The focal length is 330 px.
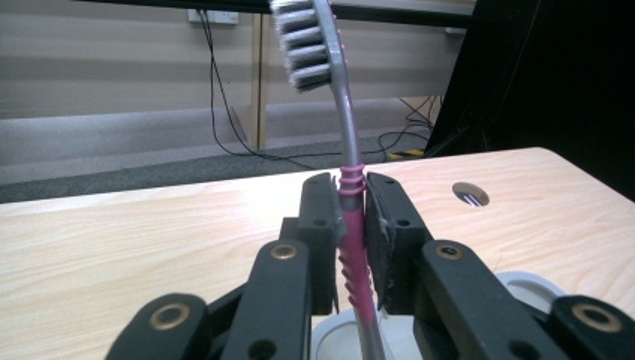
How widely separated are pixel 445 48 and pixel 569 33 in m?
0.626

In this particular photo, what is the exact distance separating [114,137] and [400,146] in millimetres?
1430

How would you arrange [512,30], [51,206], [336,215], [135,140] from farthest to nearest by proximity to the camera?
[135,140], [512,30], [51,206], [336,215]

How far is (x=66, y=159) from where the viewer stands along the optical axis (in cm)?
134.4

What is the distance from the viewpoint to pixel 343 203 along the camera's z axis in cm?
9.6

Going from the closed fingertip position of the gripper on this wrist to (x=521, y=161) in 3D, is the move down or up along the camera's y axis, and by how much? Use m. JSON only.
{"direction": "up", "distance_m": 0.036}

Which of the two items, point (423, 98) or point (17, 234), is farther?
point (423, 98)

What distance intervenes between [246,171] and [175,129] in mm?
382

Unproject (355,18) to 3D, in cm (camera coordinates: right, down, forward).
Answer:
(12.0, -48.7, 98.0)

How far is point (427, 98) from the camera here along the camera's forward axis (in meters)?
2.021

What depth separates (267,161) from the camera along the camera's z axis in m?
1.555

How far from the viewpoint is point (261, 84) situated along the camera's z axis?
1384mm

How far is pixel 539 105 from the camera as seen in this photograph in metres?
1.187

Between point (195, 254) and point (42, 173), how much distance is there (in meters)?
1.393

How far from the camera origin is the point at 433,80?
1.736 metres

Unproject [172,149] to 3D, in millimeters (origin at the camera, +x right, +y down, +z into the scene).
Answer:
(-659, -139, 1489)

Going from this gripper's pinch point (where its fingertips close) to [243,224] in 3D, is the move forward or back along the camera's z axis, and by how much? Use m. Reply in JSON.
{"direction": "forward", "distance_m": 0.226}

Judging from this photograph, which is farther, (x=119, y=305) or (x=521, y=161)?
(x=521, y=161)

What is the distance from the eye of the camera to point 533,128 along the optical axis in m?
1.226

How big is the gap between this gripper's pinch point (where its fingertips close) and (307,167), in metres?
1.452

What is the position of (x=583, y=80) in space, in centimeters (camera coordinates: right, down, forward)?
(87.8, -32.5, 105.6)

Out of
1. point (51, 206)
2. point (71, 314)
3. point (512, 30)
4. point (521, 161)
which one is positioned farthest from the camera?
point (512, 30)

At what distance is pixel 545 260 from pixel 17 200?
5.124 feet

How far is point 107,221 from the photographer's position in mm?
318

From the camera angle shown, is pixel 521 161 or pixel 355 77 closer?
pixel 521 161

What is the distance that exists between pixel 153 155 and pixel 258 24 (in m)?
0.735

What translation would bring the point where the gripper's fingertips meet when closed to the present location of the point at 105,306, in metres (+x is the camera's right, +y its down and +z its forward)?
(-0.176, 0.093, 0.139)
